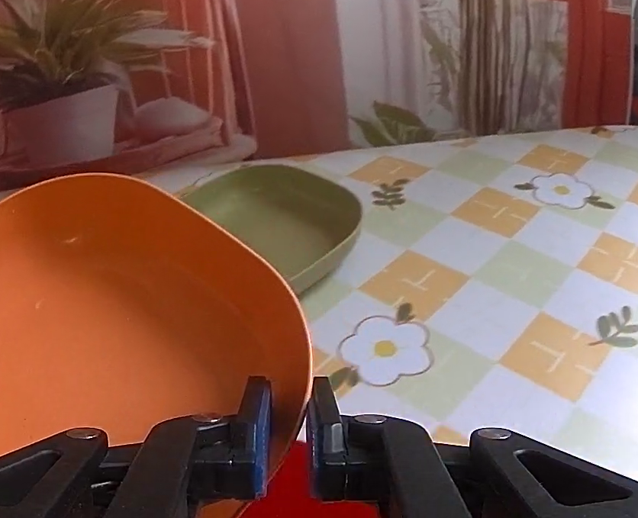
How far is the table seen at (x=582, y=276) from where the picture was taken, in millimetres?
374 mm
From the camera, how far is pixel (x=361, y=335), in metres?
0.356 m
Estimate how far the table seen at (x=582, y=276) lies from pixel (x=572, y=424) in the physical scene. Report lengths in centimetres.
12.8 cm
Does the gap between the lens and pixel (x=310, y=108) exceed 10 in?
Yes
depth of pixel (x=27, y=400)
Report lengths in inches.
6.2 in
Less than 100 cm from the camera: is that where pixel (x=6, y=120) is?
Yes
